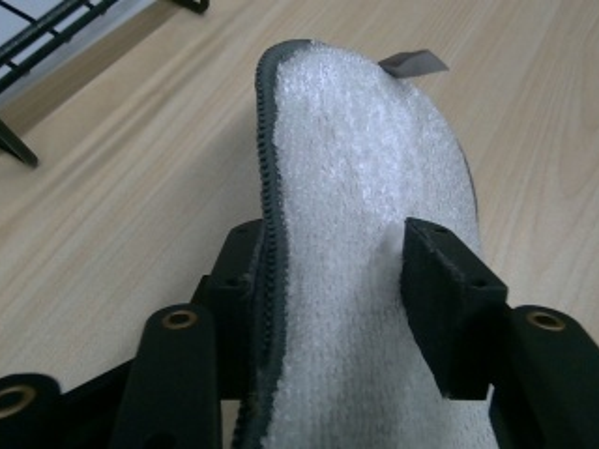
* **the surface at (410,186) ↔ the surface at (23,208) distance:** 14cm.
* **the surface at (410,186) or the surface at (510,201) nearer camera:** The surface at (410,186).
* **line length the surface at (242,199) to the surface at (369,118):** 6cm.
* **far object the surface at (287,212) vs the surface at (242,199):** The surface at (242,199).
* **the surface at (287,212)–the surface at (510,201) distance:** 12cm.
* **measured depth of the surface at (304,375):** 8cm.
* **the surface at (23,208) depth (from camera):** 15cm.
